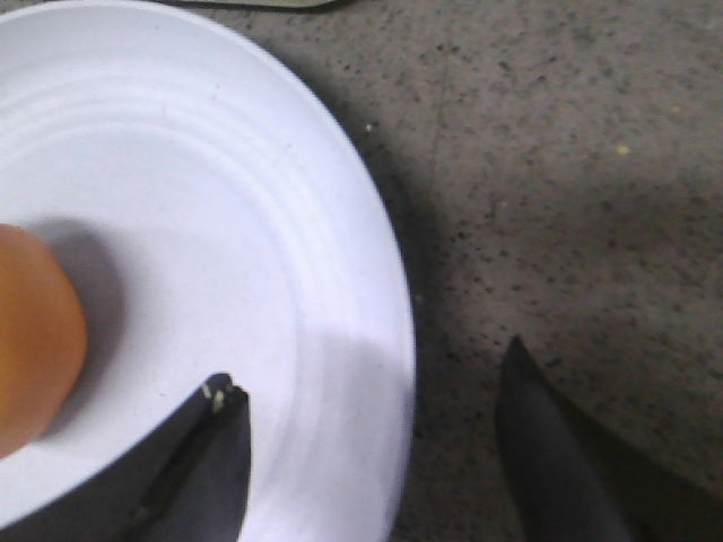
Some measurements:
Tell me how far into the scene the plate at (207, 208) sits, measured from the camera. It's about 187 millimeters away.
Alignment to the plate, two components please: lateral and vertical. 54 millimeters to the left and 21 millimeters up, then it's aligned.
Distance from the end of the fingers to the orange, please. About 98 millimeters straight-line.
